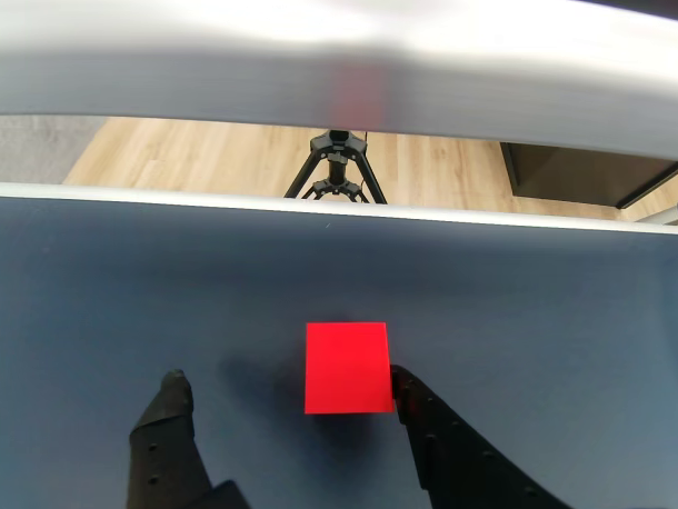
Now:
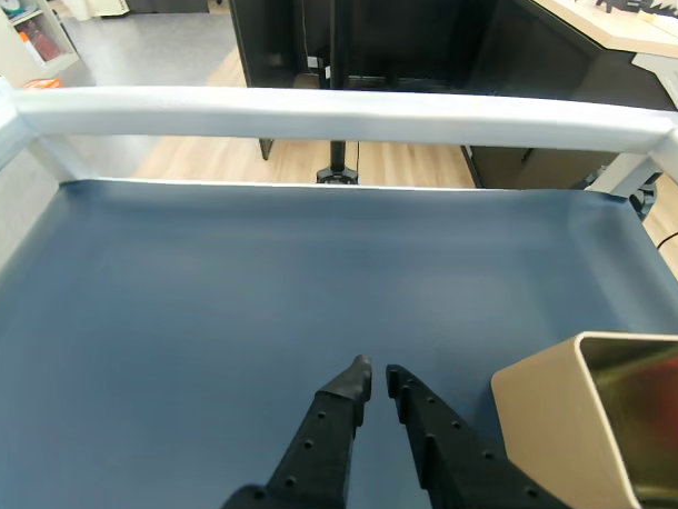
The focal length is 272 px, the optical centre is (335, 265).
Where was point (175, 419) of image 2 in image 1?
out of view
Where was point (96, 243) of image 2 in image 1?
out of view
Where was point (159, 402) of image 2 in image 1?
out of view
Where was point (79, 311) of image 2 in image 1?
out of view
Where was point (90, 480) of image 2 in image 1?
out of view
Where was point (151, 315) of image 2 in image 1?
out of view
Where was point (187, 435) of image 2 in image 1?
out of view
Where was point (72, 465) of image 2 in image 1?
out of view
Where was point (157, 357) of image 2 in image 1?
out of view
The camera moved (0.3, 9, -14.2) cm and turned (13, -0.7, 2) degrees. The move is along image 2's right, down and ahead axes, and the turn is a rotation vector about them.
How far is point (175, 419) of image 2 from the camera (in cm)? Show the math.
In image 1: out of view, so can't triangulate
Depth by eye ≈ 18.3 cm
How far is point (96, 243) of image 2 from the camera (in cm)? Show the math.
In image 1: out of view, so can't triangulate
Depth by eye ≈ 24.7 cm
